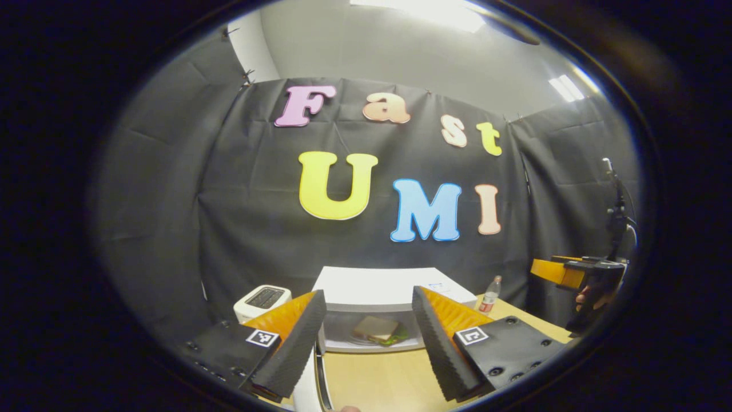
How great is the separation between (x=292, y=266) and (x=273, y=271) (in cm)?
9.2

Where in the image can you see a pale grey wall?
[412,63]

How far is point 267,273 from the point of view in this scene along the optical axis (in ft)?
2.11

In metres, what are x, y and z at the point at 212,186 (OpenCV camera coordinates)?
(-0.704, -0.121, 0.602)

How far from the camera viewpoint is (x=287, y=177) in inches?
28.43

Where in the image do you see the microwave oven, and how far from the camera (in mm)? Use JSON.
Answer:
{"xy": [377, 286], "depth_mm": 460}

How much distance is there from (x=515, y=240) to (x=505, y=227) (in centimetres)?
13.3

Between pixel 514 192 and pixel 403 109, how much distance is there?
91.5 centimetres

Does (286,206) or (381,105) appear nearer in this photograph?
(286,206)

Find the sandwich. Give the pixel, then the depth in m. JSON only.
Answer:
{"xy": [376, 330], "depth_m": 0.457}

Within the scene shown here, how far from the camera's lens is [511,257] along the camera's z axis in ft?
2.72

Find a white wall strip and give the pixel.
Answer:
(251, 43)

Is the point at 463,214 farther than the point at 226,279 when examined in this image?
Yes

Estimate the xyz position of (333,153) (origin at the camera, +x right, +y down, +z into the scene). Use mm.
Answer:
(-155, -291, 783)

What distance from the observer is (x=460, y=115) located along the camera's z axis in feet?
3.02

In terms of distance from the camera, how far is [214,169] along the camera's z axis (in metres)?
0.61

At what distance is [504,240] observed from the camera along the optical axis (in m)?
0.86

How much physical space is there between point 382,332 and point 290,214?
23.85 inches

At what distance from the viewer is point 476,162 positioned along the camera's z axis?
891 mm

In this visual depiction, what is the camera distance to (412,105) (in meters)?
0.87

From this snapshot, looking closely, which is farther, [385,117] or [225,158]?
[385,117]
